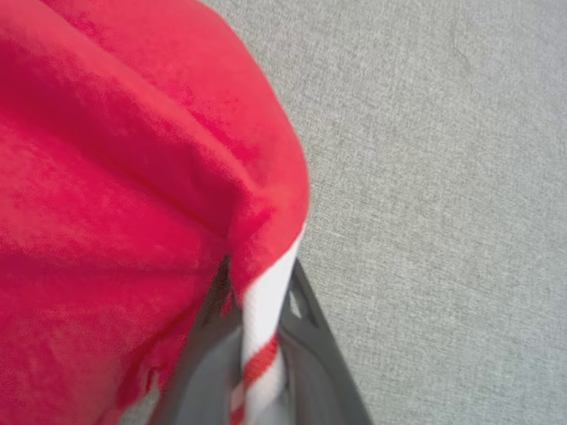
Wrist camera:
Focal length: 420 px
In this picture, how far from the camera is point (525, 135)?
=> Around 23.2 cm.
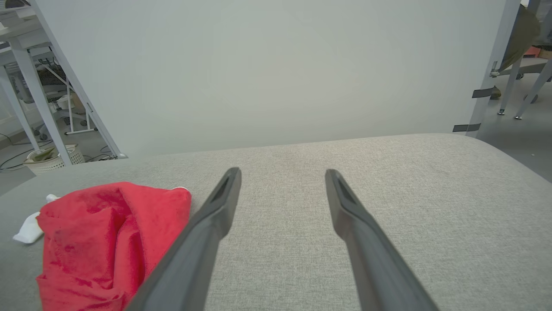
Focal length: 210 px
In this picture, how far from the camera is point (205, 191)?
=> Around 32.5 cm.
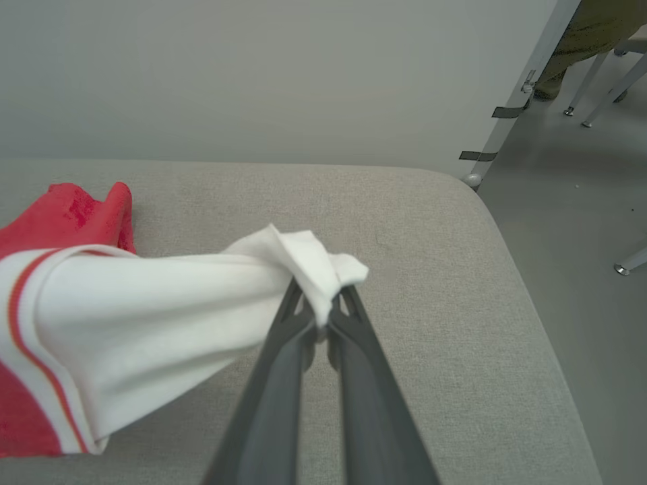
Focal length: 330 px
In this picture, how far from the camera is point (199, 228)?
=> Around 37.9 cm.
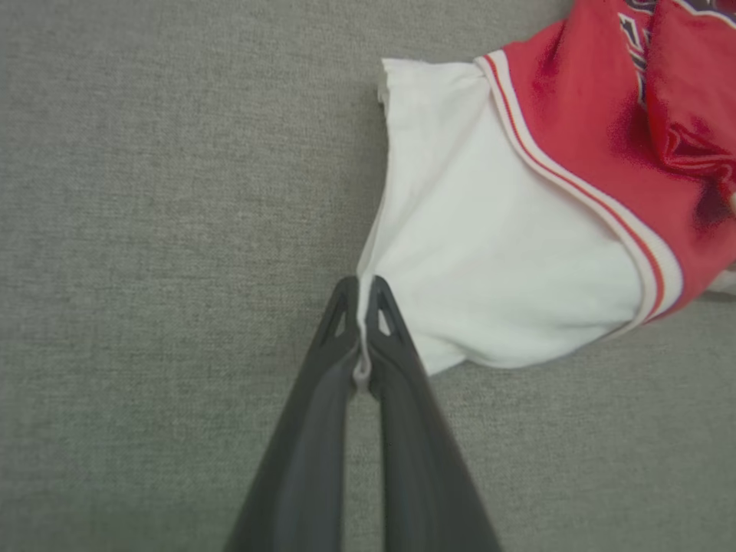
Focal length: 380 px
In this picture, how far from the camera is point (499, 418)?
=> Around 14.2 cm.
